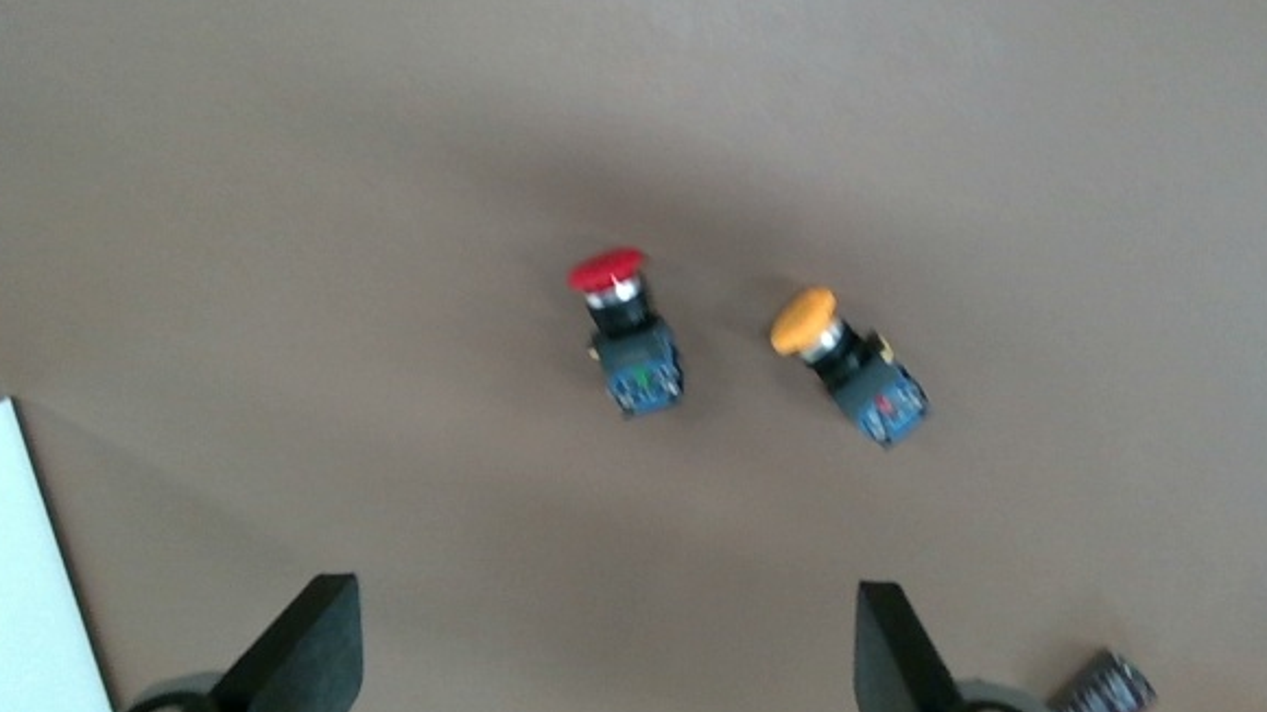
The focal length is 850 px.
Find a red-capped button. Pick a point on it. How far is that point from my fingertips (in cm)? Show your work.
Where the fingertips would meet: pixel (616, 601), depth ≈ 16.4 cm
Red-capped button: pixel (614, 267), depth ≈ 40.5 cm
Ahead = object depth - fingertip depth = 40.5 - 16.4 = 24.1 cm
Right of the fingertips ≈ -1.6 cm
Down from the fingertips ≈ -7.2 cm
Straight-line distance = √(ahead² + right² + down²) = √(24.1² + (-1.6)² + (-7.2)²) = 25.2 cm
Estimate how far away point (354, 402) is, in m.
0.452
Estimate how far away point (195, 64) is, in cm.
41.2
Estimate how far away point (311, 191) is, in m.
0.425
